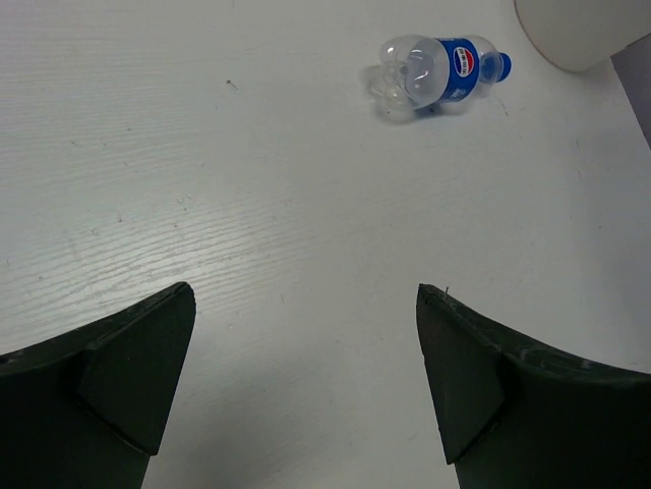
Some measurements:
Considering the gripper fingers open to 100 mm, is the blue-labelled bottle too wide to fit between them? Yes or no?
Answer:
No
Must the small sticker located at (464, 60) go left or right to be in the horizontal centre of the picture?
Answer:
Left
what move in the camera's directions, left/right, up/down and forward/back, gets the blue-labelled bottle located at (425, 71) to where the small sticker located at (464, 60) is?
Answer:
Right by 36 mm / up by 11 mm / forward by 2 mm
